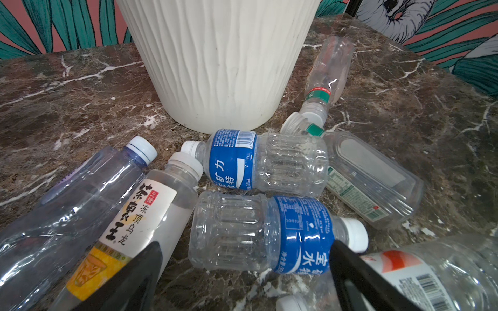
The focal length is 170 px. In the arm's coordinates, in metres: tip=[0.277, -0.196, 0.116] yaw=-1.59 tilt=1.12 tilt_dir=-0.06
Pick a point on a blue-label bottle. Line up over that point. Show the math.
Blue-label bottle: pixel (258, 234)
Spot straight below the gripper: (235, 264)
Gap right in the image ≈ 0.018 m
Gap up in the image ≈ 0.018 m
Image right, in the arm's axes = (cos(yaw), sin(yaw)) = (cos(-1.59), sin(-1.59)) = (-0.019, -1.000)
Image up, in the arm's axes = (-sin(yaw), cos(yaw)) = (1.000, -0.019)
Move = gap right * image right + gap up * image up = 0.018 * (-0.019, -1.000) + 0.018 * (1.000, -0.019) = (0.018, -0.018) m
Goal = tip + move = (0.277, -0.196) + (0.018, -0.018) = (0.295, -0.214) m
Distance to move = sqrt(0.018^2 + (-0.018)^2) = 0.025 m
Lined up already (within 0.02 m)? 0.025 >= 0.02, so no
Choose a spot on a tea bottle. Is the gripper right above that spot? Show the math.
Tea bottle: pixel (140, 215)
Spot straight below the gripper: (235, 264)
Gap right in the image ≈ -0.080 m
Gap up in the image ≈ 0.030 m
Image right, in the arm's axes = (cos(yaw), sin(yaw)) = (cos(-1.59), sin(-1.59)) = (-0.019, -1.000)
Image up, in the arm's axes = (-sin(yaw), cos(yaw)) = (1.000, -0.019)
Move = gap right * image right + gap up * image up = -0.080 * (-0.019, -1.000) + 0.030 * (1.000, -0.019) = (0.032, 0.079) m
Goal = tip + move = (0.277, -0.196) + (0.032, 0.079) = (0.309, -0.117) m
Distance to move = sqrt(0.032^2 + 0.079^2) = 0.085 m
Lined up (within 0.02 m)? 0.085 >= 0.02, so no
